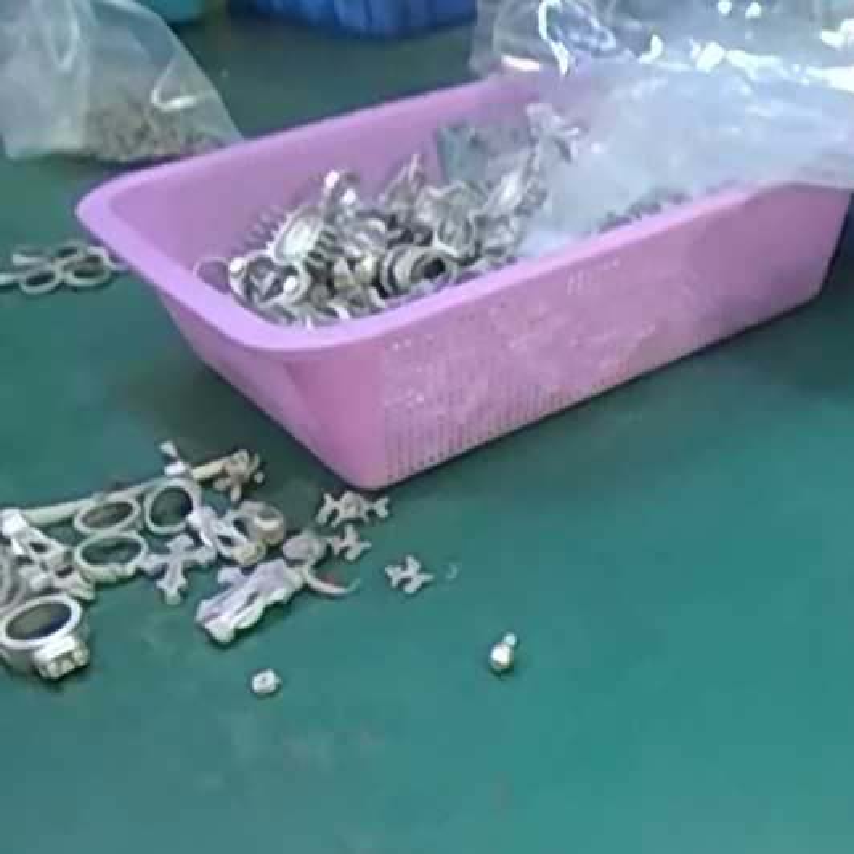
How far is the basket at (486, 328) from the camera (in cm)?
52.3
